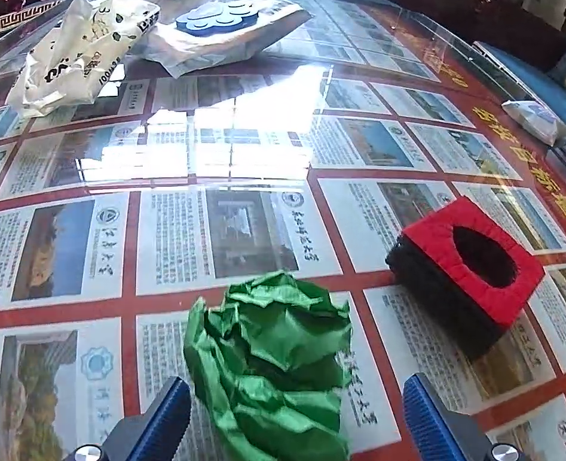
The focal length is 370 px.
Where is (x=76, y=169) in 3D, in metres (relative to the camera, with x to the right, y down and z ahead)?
(-0.132, -0.044, 0.209)

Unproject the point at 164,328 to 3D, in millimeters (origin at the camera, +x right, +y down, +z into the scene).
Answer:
(-50, 40, 144)

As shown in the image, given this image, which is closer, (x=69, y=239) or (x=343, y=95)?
(x=69, y=239)

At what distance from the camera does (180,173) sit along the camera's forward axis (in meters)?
0.215

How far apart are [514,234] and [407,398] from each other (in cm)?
17.9

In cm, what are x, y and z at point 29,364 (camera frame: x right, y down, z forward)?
(-10.9, 5.2, 12.1)

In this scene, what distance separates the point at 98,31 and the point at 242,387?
12.30 inches

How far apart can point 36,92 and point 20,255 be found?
14.6cm

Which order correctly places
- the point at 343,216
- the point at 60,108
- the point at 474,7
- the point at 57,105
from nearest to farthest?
the point at 343,216 < the point at 57,105 < the point at 60,108 < the point at 474,7

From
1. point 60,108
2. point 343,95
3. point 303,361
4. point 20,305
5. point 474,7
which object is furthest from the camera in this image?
point 474,7

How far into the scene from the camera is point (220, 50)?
1.000ft

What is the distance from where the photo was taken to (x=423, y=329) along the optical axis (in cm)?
16.0

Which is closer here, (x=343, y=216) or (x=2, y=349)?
(x=2, y=349)

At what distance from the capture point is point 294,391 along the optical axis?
0.362 ft

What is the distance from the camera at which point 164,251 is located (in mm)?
172

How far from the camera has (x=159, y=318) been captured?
14.7 centimetres

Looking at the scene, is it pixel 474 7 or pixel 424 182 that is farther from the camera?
pixel 474 7

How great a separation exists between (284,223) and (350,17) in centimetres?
59.4

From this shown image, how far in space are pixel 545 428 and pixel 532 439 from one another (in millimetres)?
12

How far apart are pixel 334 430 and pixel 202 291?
3.36 inches

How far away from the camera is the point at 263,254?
0.586 feet

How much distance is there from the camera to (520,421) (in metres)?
0.129

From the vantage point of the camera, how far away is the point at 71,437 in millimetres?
105
